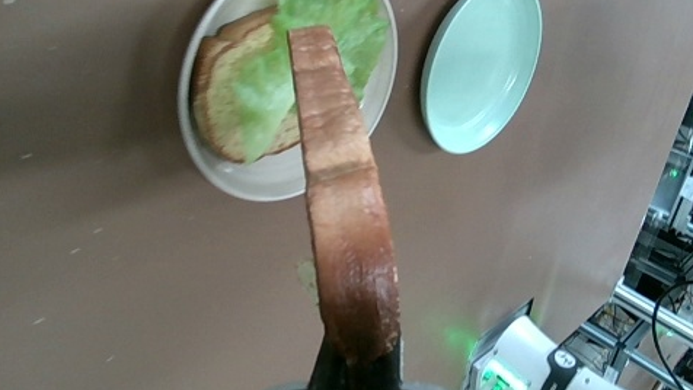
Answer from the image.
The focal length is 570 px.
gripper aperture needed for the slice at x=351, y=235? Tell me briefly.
Probably around 1.8 centimeters.
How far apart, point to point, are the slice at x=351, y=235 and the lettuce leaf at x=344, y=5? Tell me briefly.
About 30.3 centimeters.
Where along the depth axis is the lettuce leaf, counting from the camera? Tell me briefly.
Roughly 40.8 centimeters.
